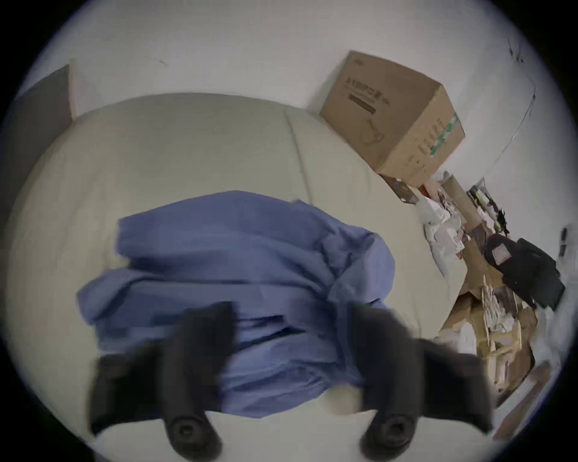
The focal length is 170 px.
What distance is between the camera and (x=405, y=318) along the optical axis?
0.27m

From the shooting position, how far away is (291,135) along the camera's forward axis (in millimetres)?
525

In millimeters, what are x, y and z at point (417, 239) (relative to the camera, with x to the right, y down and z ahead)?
(425, 25, 467)

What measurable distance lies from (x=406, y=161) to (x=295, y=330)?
0.81 meters

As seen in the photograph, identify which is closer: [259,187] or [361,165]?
[259,187]

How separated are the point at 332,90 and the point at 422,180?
30.12 inches

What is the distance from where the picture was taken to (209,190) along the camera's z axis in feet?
0.90

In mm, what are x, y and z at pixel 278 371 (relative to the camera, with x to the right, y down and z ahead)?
(-12, 159, 152)

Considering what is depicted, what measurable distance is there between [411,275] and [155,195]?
0.57 m

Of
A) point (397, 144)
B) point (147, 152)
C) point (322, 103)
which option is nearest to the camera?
point (147, 152)

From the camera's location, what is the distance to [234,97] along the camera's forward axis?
25.20 inches

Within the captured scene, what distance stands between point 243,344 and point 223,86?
1.01 meters

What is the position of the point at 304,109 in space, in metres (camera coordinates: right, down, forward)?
(0.091, -0.735, 0.863)

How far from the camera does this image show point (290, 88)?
735mm

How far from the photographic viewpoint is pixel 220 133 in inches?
15.34

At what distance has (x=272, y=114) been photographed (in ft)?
2.00

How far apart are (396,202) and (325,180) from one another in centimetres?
32.2

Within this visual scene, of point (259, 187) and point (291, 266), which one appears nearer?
point (291, 266)

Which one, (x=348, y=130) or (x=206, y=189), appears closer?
(x=206, y=189)

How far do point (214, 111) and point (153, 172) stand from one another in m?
0.38

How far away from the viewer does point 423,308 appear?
30.2 cm

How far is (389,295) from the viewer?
11.25 inches

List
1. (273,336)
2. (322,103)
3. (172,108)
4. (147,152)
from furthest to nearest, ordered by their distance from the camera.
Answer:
(322,103)
(172,108)
(147,152)
(273,336)
